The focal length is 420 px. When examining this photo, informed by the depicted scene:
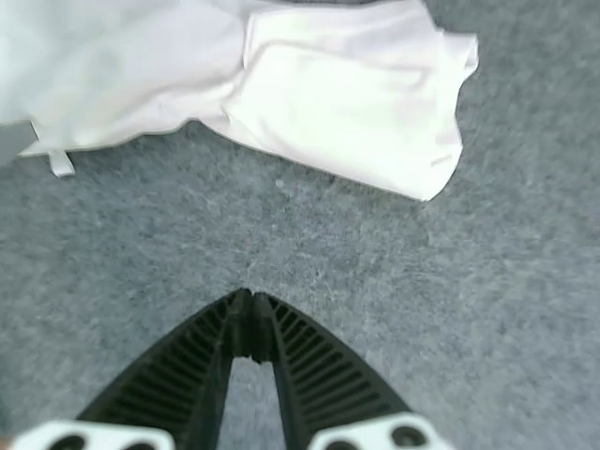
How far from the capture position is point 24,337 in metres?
0.285

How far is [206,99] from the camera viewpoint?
27.6 cm

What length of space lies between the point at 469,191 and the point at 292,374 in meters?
0.213

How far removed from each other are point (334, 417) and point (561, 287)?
0.794ft

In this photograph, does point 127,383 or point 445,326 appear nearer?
point 127,383

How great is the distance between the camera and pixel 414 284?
270mm

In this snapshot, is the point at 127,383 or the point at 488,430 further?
the point at 488,430

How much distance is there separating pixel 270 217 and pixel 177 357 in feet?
0.592

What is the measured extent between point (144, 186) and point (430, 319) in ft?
0.663

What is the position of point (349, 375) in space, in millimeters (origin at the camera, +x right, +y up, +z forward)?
(12, -33, 92)

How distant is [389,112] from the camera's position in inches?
10.62

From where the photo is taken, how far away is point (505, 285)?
26.7 centimetres

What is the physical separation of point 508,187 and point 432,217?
5.0 cm

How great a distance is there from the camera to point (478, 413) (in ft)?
0.879

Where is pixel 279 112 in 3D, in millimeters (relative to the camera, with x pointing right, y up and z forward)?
(-9, 68, 271)

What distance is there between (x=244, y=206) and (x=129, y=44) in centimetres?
13.0

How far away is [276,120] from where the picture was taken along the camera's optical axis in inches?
10.68

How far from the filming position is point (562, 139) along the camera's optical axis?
26.5 cm

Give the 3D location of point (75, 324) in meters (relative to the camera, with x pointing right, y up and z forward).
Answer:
(-0.144, -0.069, 0.283)

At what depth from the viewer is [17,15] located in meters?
0.287
